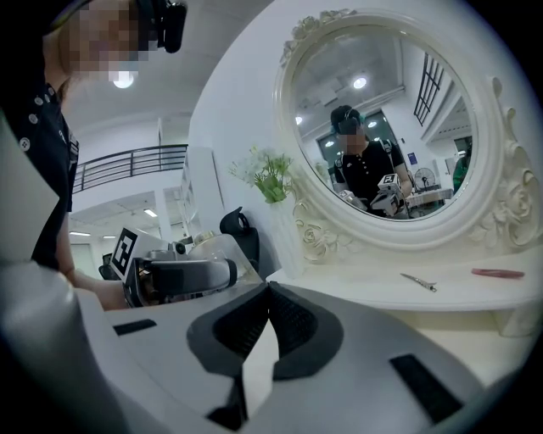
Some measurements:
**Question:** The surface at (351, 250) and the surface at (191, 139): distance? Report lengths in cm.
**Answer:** 337.5 centimeters

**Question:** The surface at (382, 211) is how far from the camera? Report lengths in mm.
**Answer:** 237 millimeters

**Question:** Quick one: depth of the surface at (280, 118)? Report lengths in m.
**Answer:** 0.335 meters

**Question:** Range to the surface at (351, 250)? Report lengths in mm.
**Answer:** 284 millimeters

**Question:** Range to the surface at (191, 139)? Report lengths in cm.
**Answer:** 230.6 centimeters

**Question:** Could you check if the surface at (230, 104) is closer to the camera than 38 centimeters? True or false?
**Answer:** false

